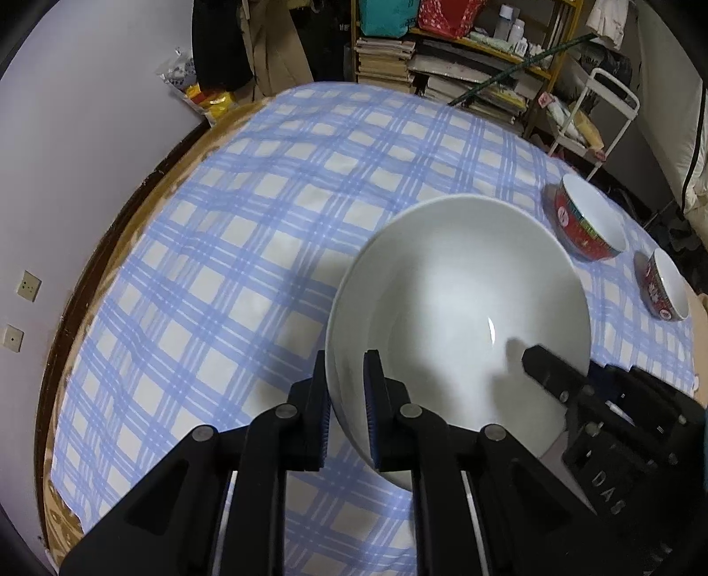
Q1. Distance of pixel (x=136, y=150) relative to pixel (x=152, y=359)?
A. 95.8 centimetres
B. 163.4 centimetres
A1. A

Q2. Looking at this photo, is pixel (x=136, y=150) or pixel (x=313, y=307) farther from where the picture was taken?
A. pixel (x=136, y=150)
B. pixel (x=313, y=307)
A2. A

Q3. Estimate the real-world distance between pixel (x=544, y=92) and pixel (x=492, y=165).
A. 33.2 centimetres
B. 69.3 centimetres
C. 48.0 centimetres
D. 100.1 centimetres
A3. B

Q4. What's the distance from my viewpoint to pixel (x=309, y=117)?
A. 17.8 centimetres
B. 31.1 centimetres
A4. B

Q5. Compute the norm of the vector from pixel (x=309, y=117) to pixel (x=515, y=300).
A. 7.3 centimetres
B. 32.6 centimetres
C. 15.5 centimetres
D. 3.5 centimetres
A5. B

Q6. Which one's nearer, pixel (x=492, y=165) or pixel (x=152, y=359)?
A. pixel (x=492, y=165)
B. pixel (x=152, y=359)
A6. B

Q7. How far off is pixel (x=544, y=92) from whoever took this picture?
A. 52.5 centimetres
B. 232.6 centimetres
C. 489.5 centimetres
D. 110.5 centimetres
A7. A

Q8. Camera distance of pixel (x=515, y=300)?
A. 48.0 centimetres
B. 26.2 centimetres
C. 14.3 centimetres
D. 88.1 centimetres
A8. C

